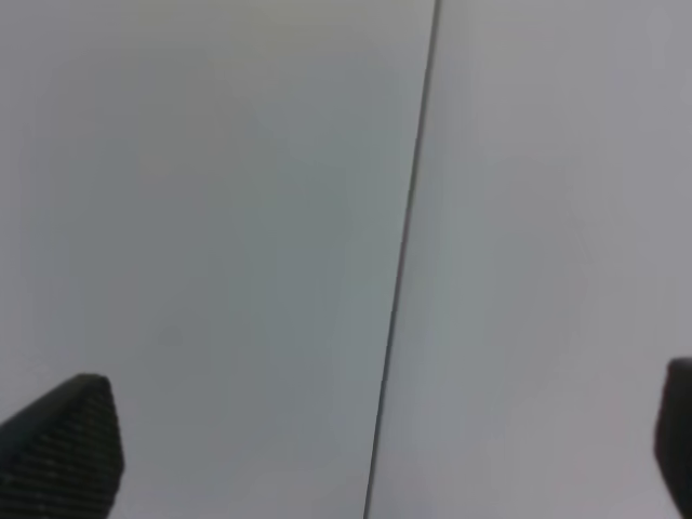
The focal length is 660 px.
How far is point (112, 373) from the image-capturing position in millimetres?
437
